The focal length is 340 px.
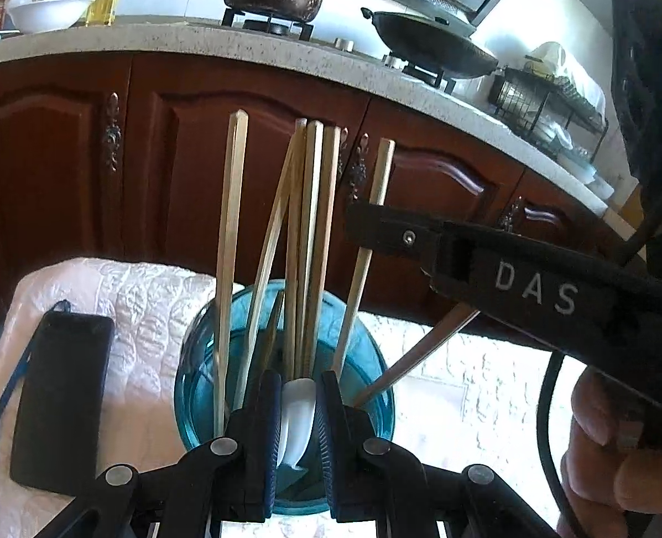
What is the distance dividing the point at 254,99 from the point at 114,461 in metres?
0.519

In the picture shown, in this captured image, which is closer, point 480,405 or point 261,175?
point 480,405

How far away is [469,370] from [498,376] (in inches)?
1.87

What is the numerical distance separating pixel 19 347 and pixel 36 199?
459 mm

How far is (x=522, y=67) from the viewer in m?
0.967

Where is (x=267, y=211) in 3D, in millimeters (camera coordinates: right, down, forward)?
(-117, -109, 624)

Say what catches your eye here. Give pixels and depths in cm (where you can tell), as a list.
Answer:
- white spoon (297, 421)
- blue glass cup (373, 404)
- white quilted cloth (124, 293): 26.5 cm

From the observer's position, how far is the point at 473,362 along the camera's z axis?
1.149 feet

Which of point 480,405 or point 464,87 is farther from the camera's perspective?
point 464,87

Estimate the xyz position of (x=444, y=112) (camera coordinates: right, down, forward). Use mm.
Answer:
(206, -279, 537)

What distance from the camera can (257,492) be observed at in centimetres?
6.4

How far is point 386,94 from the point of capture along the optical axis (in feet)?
1.657

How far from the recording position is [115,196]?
52.9 cm

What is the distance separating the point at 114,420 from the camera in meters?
0.205

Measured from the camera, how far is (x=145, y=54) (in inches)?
15.48

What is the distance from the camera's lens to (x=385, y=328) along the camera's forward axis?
13.10 inches

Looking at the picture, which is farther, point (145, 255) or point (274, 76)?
point (145, 255)

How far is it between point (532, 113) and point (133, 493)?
4.297 feet
